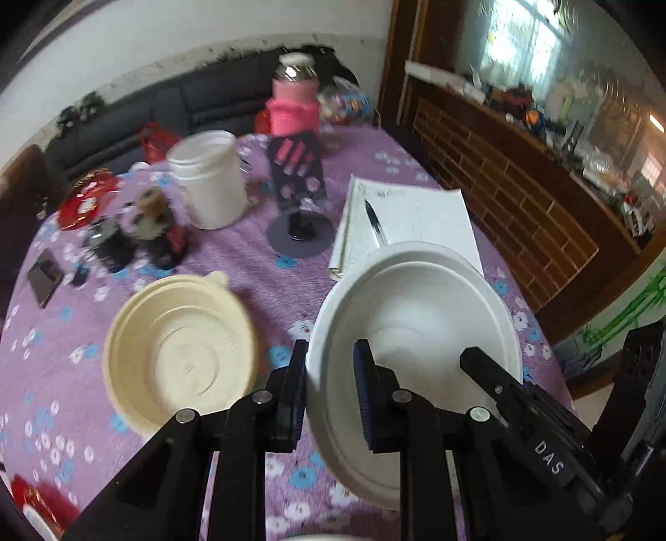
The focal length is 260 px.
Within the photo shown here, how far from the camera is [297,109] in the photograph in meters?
0.313

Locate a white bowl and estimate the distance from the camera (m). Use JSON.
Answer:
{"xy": [416, 316], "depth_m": 0.168}

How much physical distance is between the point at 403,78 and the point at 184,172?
4.634 ft

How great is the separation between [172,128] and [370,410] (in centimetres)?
134.4

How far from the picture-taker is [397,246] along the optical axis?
14.0 cm

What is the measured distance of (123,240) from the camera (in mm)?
251

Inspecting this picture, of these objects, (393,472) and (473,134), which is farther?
(473,134)

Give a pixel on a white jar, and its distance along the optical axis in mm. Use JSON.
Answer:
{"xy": [208, 179], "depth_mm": 243}

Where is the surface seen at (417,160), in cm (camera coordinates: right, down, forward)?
(36.6, -51.7, 97.4)

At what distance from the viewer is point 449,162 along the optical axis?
2.908 feet

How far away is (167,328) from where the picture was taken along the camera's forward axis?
216 mm

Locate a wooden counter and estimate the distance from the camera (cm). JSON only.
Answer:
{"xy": [520, 187], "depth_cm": 61.9}

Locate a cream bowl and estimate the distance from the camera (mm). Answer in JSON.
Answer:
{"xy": [179, 349], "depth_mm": 212}

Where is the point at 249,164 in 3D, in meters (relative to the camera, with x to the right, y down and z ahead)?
(-0.142, -0.200, 0.392)

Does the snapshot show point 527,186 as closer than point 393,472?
No

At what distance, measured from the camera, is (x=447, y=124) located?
0.815m

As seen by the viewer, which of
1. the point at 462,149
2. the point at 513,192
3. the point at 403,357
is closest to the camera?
the point at 403,357

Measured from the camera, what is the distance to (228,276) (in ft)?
0.864

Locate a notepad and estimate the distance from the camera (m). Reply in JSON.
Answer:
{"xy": [416, 216], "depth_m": 0.323}

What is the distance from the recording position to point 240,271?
269mm

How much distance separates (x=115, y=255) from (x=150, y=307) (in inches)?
5.23

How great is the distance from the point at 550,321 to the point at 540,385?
28.57 inches

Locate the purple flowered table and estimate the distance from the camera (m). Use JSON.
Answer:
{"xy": [258, 283], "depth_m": 0.262}
